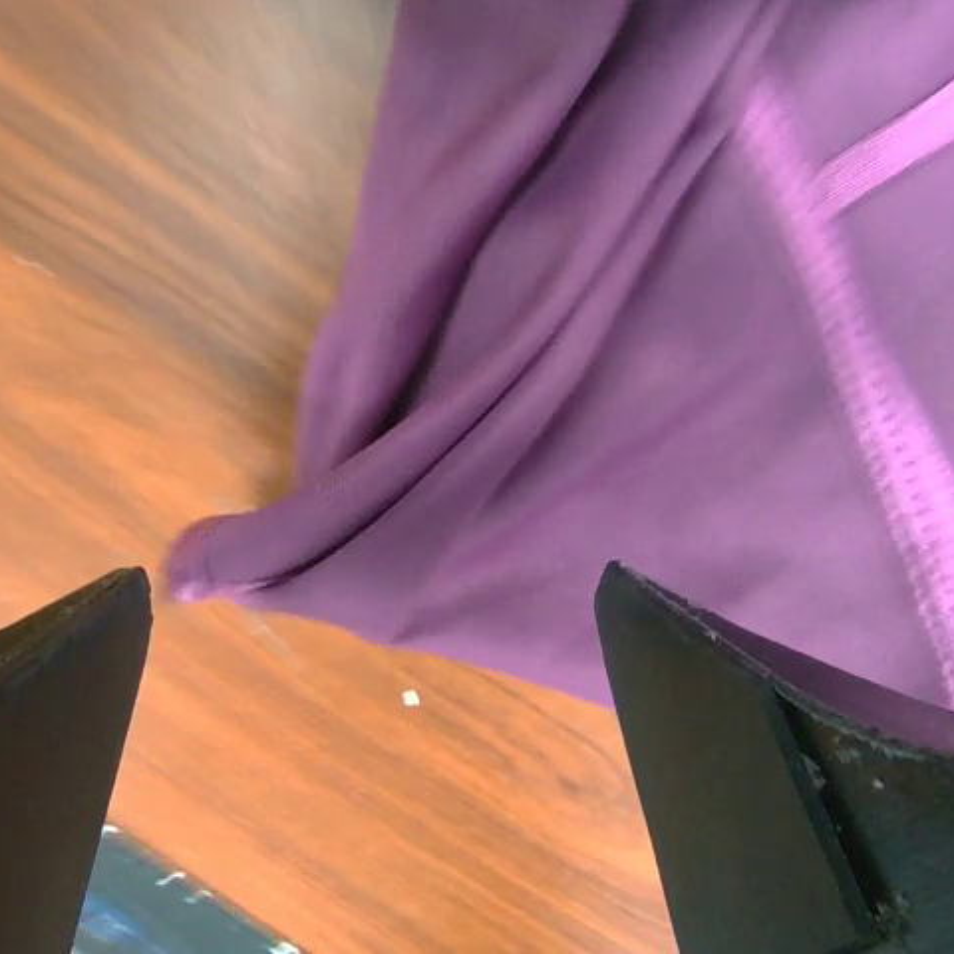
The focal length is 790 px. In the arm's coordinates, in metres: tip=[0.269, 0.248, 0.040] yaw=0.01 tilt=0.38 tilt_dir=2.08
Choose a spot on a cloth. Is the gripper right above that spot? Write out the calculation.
Cloth: pixel (664, 317)
Going straight down, the gripper lands at: (395, 504)
Error right in the image: about 0.049 m
Error up in the image: about 0.046 m
Image right, in the arm's axes = (cos(yaw), sin(yaw)) = (cos(0.01), sin(0.01)) = (1.000, 0.010)
Image up, in the arm's axes = (-sin(yaw), cos(yaw)) = (-0.010, 1.000)
Move = error right * image right + error up * image up = 0.049 * (1.000, 0.010) + 0.046 * (-0.010, 1.000) = (0.049, 0.046) m
Target = tip + move = (0.269, 0.248) + (0.049, 0.046) = (0.318, 0.294) m
Distance to move = sqrt(0.049^2 + 0.046^2) = 0.067 m
Lined up (within 0.02 m)? 0.067 >= 0.02, so no
